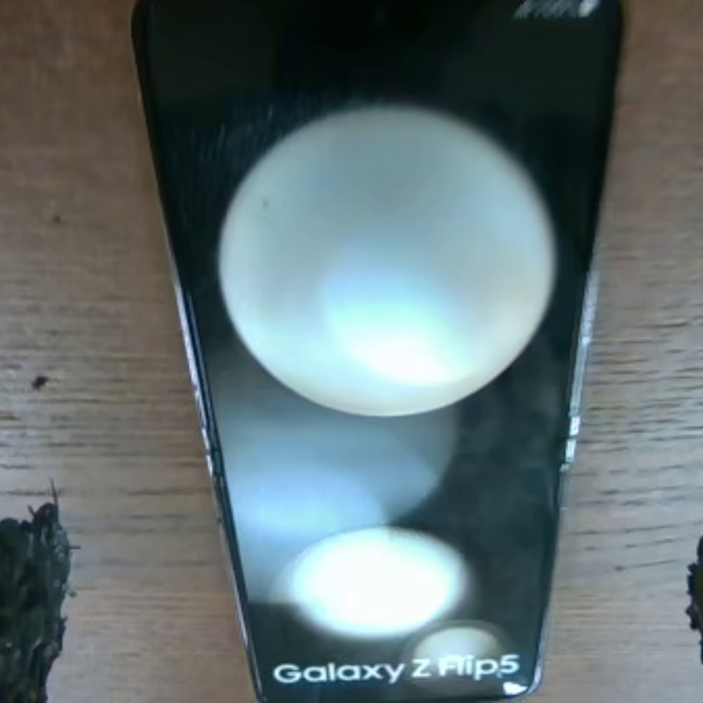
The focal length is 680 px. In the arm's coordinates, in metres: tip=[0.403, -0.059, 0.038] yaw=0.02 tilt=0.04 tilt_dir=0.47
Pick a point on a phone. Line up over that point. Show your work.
Phone: pixel (362, 71)
Spot straight below the gripper: (383, 413)
Offset right in the image: about -0.004 m
Offset up in the image: about 0.063 m
Image right, in the arm's axes = (cos(yaw), sin(yaw)) = (cos(0.02), sin(0.02)) = (1.000, 0.020)
Image up, in the arm's axes = (-sin(yaw), cos(yaw)) = (-0.020, 1.000)
Move = offset right * image right + offset up * image up = -0.004 * (1.000, 0.020) + 0.063 * (-0.020, 1.000) = (-0.005, 0.063) m
Target = tip + move = (0.403, -0.059) + (-0.005, 0.063) = (0.398, 0.004) m
Distance to move = sqrt((-0.005)^2 + 0.063^2) = 0.063 m
Lined up to begin with (within 0.02 m)? 0.063 >= 0.02, so no
